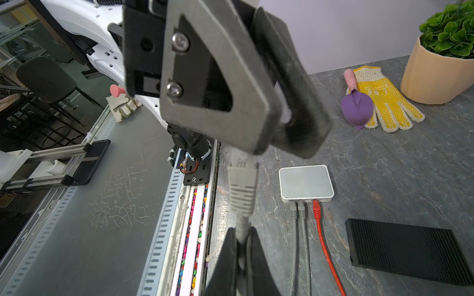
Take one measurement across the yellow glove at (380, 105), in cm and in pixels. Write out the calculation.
True size ~ 19.2 cm
Edges: (356, 79), (402, 129)
Apparent size = sqrt((402 - 356)**2 + (129 - 79)**2) = 68 px
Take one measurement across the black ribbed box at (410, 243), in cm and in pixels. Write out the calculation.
True size ~ 7.2 cm
Edges: (405, 275), (414, 226)
Apparent size = sqrt((414 - 405)**2 + (275 - 226)**2) = 50 px
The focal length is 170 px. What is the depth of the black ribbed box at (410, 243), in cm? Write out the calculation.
Distance = focal length * true size / apparent size = 170 * 7.2 / 50 = 24.5 cm
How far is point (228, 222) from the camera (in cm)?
36.9
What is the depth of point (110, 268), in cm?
37.2
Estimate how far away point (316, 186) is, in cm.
34.6
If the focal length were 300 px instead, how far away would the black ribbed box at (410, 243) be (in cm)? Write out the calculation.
Distance = focal length * true size / apparent size = 300 * 7.2 / 50 = 43.2 cm
